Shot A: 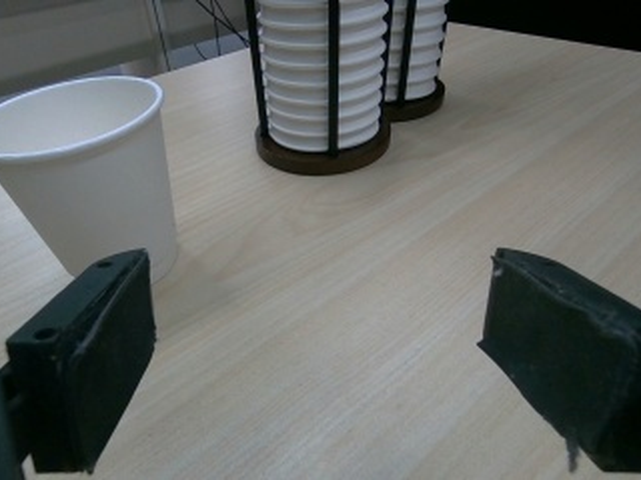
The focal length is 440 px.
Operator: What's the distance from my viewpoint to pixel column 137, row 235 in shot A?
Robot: 20.6 cm
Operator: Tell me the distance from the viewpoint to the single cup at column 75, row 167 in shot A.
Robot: 16.7 cm
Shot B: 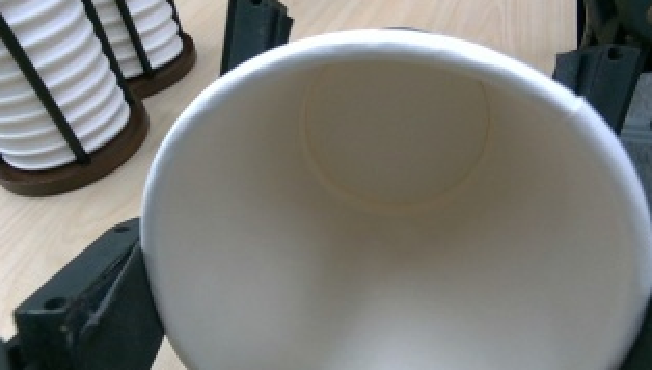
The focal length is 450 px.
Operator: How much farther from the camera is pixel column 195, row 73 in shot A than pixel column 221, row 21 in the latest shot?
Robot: 6.9 cm
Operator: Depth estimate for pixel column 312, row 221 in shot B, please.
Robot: 10.8 cm
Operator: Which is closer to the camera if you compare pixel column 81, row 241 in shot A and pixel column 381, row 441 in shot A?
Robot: pixel column 381, row 441 in shot A
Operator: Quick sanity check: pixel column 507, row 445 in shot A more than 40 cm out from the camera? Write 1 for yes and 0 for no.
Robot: 0
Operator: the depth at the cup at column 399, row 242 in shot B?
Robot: 11.4 cm
